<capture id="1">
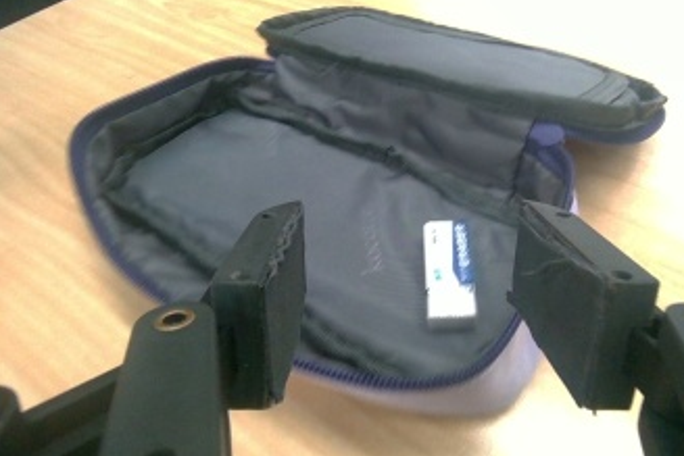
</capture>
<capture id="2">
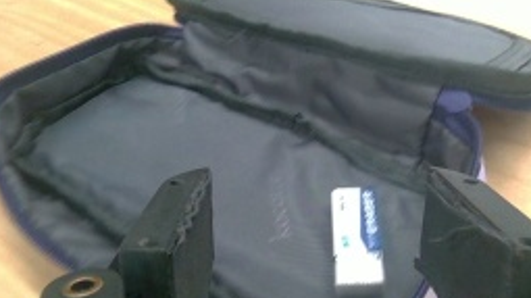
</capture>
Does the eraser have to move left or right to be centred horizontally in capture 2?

Left

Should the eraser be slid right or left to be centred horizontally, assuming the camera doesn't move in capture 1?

Left

